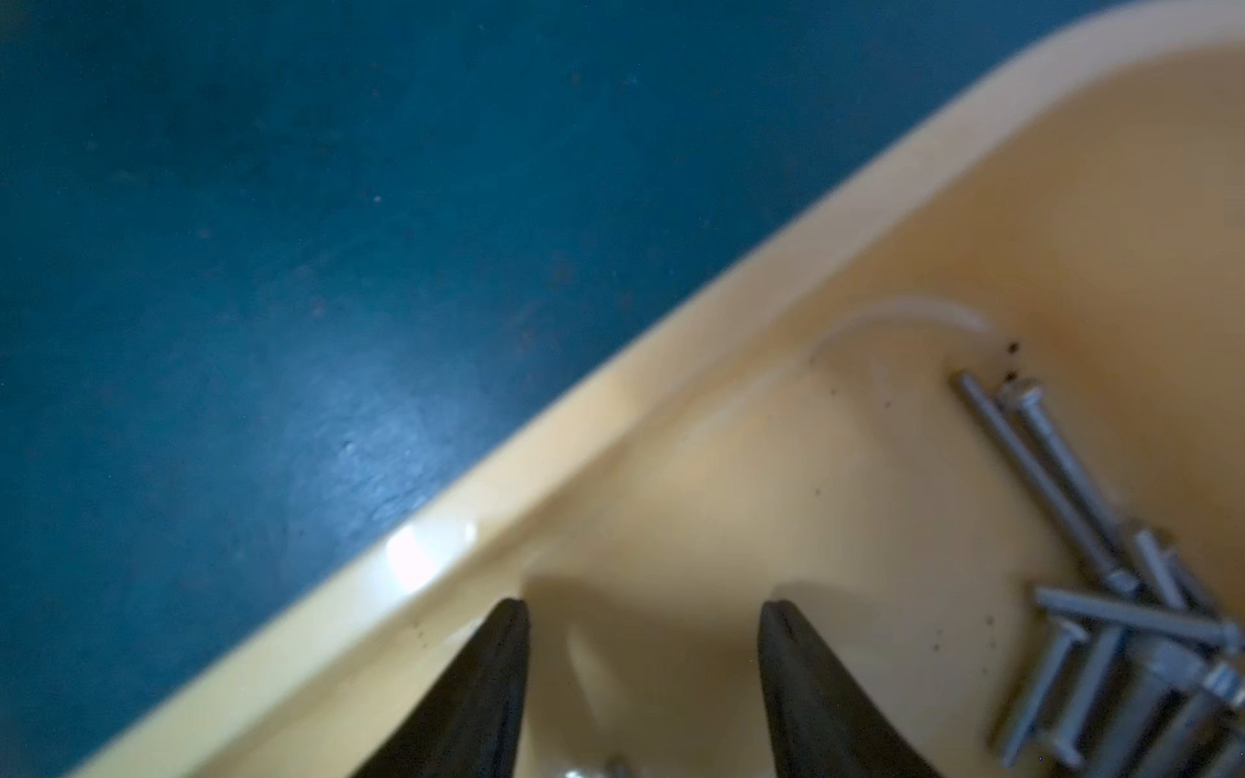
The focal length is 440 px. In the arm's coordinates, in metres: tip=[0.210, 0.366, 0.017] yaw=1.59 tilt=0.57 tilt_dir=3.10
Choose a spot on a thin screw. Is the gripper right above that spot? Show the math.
Thin screw: pixel (1096, 606)
Spot straight below the gripper: (633, 619)
Error right in the picture ≈ 0.105 m
Error up in the picture ≈ 0.004 m
Picture right, in the arm's axes = (cos(yaw), sin(yaw)) = (cos(1.59), sin(1.59)) = (-0.019, 1.000)
Picture up, in the arm's axes = (-sin(yaw), cos(yaw)) = (-1.000, -0.019)
Move = error right × picture right + error up × picture up = 0.105 × (-0.019, 1.000) + 0.004 × (-1.000, -0.019) = (-0.006, 0.105) m
Goal = tip + move = (0.210, 0.366) + (-0.006, 0.105) = (0.204, 0.471) m
Distance to move = √((-0.006)² + 0.105²) = 0.105 m
Lined up (within 0.02 m)? 0.105 ≥ 0.02, so no
